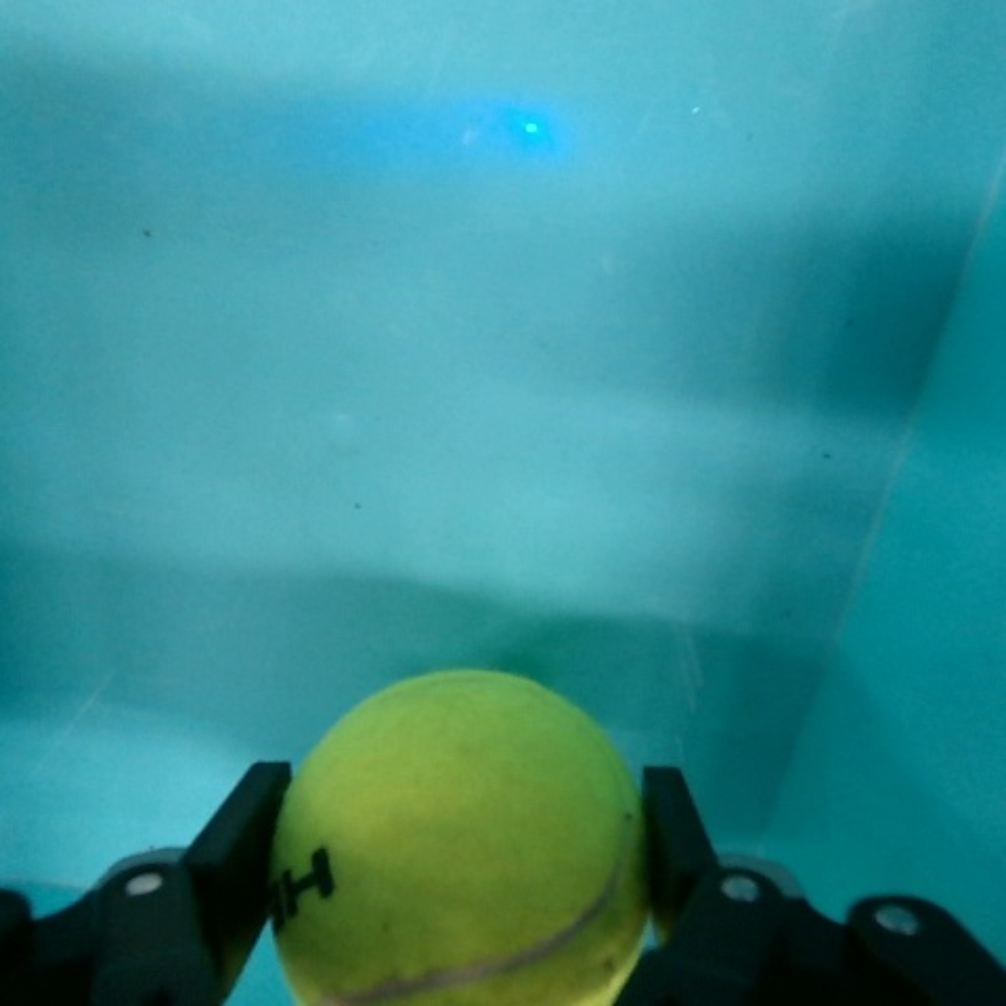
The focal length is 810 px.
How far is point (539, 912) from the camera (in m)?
0.112
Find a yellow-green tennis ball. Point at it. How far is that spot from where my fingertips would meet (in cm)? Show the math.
Where the fingertips would meet: pixel (471, 801), depth ≈ 16.4 cm
Yellow-green tennis ball: pixel (462, 837), depth ≈ 11.5 cm
Ahead = object depth − fingertip depth = 11.5 − 16.4 = -4.9 cm
Right of the fingertips ≈ 0.2 cm
Down from the fingertips ≈ -1.2 cm
Straight-line distance = √(ahead² + right² + down²) = √((-4.9)² + 0.2² + (-1.2)²) = 5.0 cm
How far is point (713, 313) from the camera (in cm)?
14.9
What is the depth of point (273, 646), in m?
0.187
